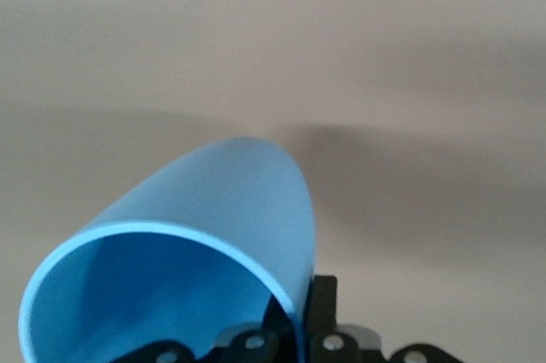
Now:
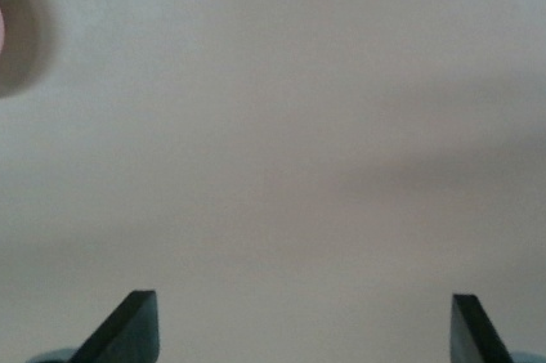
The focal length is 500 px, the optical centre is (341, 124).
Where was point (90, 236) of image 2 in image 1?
[48, 78]
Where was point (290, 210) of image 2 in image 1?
[409, 124]
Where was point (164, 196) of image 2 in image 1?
[187, 38]
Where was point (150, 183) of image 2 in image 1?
[166, 7]
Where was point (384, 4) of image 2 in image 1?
out of view
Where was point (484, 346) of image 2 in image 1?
on the gripper
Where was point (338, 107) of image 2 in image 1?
out of view
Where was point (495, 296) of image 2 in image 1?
out of view
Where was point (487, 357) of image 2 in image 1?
on the gripper
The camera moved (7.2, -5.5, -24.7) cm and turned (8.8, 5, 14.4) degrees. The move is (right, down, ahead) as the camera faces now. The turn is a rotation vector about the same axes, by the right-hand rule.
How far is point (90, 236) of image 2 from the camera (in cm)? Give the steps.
In image 1: (48, 78)
Lens distortion: small
Corrected for the turn = (48, 78) rotated by (-8.8, -5, -14.4) degrees = (-9, 239)
Disparity in x = -9 - 90 = -99 px
Pixels from centre = -9 - 341 = -350 px
Depth = (focal length * move right - pixels from centre * move ahead) / disparity = (500 * 7.2 - (-350) * (-24.7)) / (-99) = (3600 - 8645) / (-99) = -5045 / (-99) = 51.0 cm
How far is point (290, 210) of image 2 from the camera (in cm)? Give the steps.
In image 1: (409, 124)
Lens distortion: small
Corrected for the turn = (409, 124) rotated by (-8.8, -5, -14.4) degrees = (373, 189)
Disparity in x = 373 - 290 = 83 px
Pixels from centre = 373 - 341 = 32 px
Depth = (focal length * move right - pixels from centre * move ahead) / disparity = (500 * 7.2 - 32 * (-24.7)) / 83 = (3600 - (-790.4)) / 83 = 4390.4 / 83 = 52.9 cm
